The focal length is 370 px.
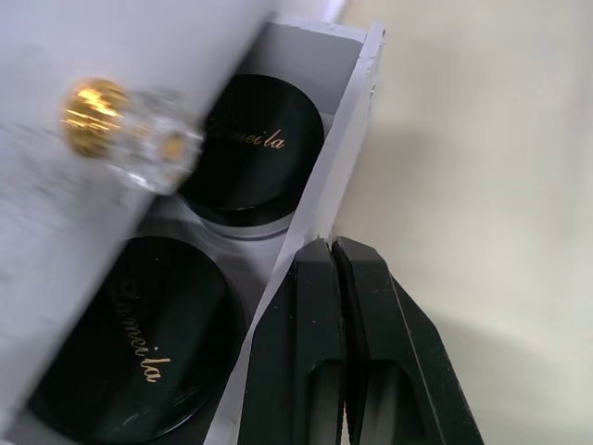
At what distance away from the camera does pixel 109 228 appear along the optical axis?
0.072 metres

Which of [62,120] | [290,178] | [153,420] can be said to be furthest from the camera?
[290,178]

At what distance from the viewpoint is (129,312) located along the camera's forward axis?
0.094 metres

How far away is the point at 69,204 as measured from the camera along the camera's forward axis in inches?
2.57

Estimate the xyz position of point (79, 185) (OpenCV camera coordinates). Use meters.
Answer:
(-0.039, -0.006, 0.066)

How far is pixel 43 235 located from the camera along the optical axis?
6.3 centimetres

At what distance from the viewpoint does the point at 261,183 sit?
0.363 feet

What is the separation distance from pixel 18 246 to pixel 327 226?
80 millimetres

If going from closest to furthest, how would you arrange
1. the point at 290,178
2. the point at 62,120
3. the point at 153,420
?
1. the point at 62,120
2. the point at 153,420
3. the point at 290,178

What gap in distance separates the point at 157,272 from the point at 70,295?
2.9cm

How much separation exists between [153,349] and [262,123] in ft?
0.239

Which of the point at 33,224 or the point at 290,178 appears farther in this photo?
the point at 290,178

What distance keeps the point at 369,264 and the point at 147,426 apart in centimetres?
6.4

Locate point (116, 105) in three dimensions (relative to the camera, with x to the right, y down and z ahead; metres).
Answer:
(-0.031, -0.020, 0.063)

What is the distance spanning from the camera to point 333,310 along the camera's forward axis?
6.4 centimetres

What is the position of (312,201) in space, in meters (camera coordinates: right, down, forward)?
(0.004, -0.005, 0.093)

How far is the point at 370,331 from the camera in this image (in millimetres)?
61

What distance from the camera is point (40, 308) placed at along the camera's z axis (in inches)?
2.61

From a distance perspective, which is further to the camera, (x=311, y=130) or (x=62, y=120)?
(x=311, y=130)

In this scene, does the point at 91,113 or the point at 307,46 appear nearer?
the point at 91,113

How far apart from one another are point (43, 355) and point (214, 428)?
37 millimetres

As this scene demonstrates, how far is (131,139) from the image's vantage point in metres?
0.064
